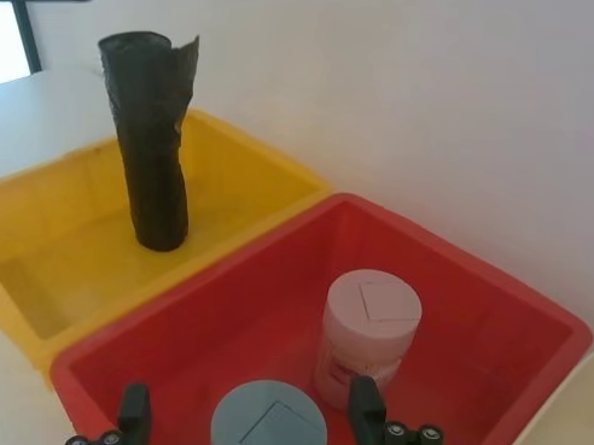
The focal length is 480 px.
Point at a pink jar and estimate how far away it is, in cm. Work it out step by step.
Location: (366, 329)
Opposite edges: (322, 332), (408, 349)
Size in the image = sqrt((408 - 322)**2 + (349 - 332)**2) = 88 px
Physical size ~ 4.6 cm
Depth = focal length * physical size / size in the image = 480 * 4.6 / 88 = 25.1 cm
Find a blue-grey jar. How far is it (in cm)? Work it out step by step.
Location: (269, 435)
Opposite edges: (210, 435), (327, 435)
Size in the image = 327 - 210 = 117 px
Physical size ~ 4.9 cm
Depth = focal length * physical size / size in the image = 480 * 4.9 / 117 = 20.1 cm
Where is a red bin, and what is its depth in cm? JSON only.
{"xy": [204, 311], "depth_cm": 29.7}
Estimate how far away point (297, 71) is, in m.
0.408
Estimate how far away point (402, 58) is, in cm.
33.4
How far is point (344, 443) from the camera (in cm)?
28.3
